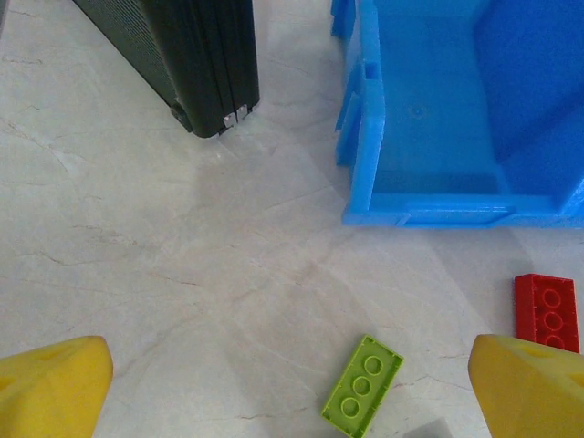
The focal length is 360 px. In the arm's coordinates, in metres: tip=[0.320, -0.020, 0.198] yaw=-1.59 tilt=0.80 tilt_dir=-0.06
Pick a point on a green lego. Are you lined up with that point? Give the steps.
Green lego: at (349, 410)
Going straight down, the gripper lands at: (279, 350)
Error right in the picture ≈ 0.049 m
Error up in the picture ≈ -0.040 m
Picture right, in the arm's axes = (cos(yaw), sin(yaw)) = (cos(-1.59), sin(-1.59)) = (-0.019, -1.000)
Picture up, in the arm's axes = (-sin(yaw), cos(yaw)) = (1.000, -0.019)
Move = error right · picture right + error up · picture up = 0.049 · (-0.019, -1.000) + (-0.040) · (1.000, -0.019) = (-0.041, -0.048) m
New position = tip + move = (0.320, -0.020) + (-0.041, -0.048) = (0.279, -0.068) m
Distance to move = √((-0.041)² + (-0.048)²) = 0.063 m
Lined up (within 0.02 m)? 0.063 ≥ 0.02, so no
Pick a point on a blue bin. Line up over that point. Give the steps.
Blue bin: at (461, 123)
Going straight down, the gripper lands at: (279, 350)
Error right in the picture ≈ 0.161 m
Error up in the picture ≈ 0.189 m
Picture right, in the arm's axes = (cos(yaw), sin(yaw)) = (cos(-1.59), sin(-1.59)) = (-0.019, -1.000)
Picture up, in the arm's axes = (-sin(yaw), cos(yaw)) = (1.000, -0.019)
Move = error right · picture right + error up · picture up = 0.161 · (-0.019, -1.000) + 0.189 · (1.000, -0.019) = (0.186, -0.165) m
New position = tip + move = (0.320, -0.020) + (0.186, -0.165) = (0.506, -0.185) m
Distance to move = √(0.186² + (-0.165)²) = 0.249 m
Lined up before moving (within 0.02 m)? 0.249 ≥ 0.02, so no
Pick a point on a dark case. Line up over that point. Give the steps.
Dark case: at (192, 47)
Going straight down, the gripper lands at: (279, 350)
Error right in the picture ≈ -0.052 m
Error up in the picture ≈ 0.163 m
Picture right, in the arm's axes = (cos(yaw), sin(yaw)) = (cos(-1.59), sin(-1.59)) = (-0.019, -1.000)
Picture up, in the arm's axes = (-sin(yaw), cos(yaw)) = (1.000, -0.019)
Move = error right · picture right + error up · picture up = -0.052 · (-0.019, -1.000) + 0.163 · (1.000, -0.019) = (0.164, 0.049) m
New position = tip + move = (0.320, -0.020) + (0.164, 0.049) = (0.484, 0.029) m
Distance to move = √(0.164² + 0.049²) = 0.171 m
Lined up before moving (within 0.02 m)? 0.171 ≥ 0.02, so no
